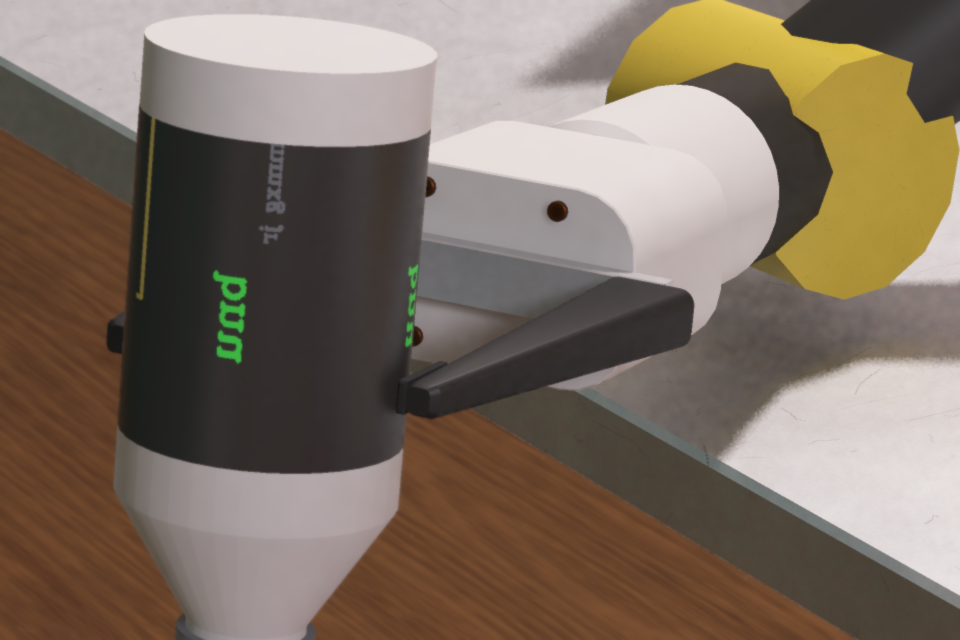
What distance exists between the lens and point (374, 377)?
83.6cm

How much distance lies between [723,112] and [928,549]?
134 millimetres

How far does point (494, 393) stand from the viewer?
0.86 m

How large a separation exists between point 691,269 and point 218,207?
0.616ft

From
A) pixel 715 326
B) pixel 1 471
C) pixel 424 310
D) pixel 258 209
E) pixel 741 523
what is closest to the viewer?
pixel 258 209

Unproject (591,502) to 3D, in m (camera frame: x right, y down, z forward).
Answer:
(0.076, 0.125, 2.772)

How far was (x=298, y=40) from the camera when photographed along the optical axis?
84.2cm

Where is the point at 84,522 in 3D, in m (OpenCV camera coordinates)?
(-0.272, 0.139, 2.788)

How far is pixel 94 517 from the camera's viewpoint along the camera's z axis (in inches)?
110.05

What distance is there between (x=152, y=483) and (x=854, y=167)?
1.050 feet

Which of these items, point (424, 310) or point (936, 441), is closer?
point (424, 310)

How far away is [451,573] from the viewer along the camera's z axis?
8.784 ft

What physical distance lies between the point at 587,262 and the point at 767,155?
0.12m

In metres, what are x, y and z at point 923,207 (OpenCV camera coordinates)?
(0.122, -0.031, 1.119)

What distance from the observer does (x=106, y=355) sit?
3.08 metres

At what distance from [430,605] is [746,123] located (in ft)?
5.26

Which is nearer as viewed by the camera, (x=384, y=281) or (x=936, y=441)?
(x=384, y=281)

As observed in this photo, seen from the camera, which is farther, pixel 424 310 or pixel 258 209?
pixel 424 310

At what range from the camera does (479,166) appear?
0.96 meters

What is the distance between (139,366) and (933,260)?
0.39 metres

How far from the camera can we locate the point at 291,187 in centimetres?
81.5

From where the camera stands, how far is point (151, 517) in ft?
2.76

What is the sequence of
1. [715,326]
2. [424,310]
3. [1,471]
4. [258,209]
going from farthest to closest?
[1,471], [715,326], [424,310], [258,209]
